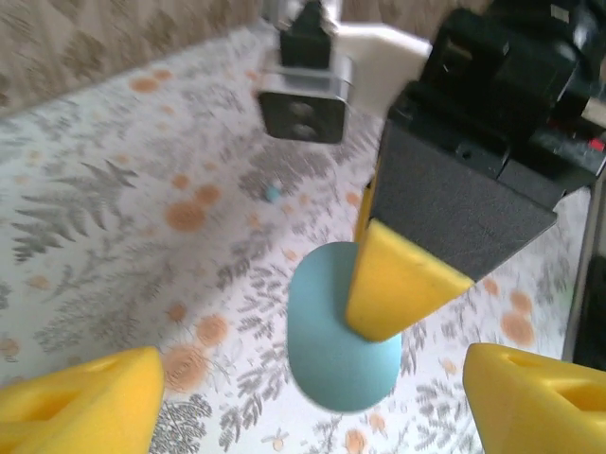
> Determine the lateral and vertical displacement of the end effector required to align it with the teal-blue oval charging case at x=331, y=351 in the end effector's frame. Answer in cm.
right by 0.7 and down by 2.0
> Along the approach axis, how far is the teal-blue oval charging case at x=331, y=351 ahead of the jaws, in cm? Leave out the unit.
2.4
